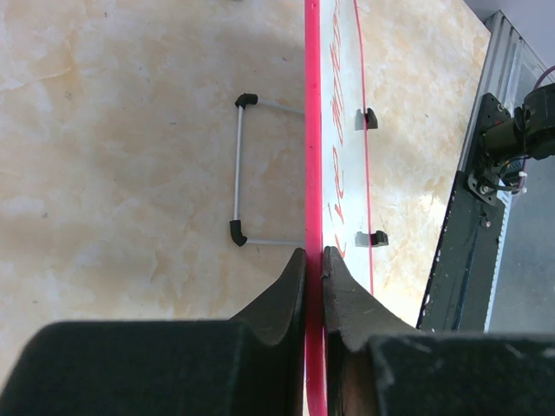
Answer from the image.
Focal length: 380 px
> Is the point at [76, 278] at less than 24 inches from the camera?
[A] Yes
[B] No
A
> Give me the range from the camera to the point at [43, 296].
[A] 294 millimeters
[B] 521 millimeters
A
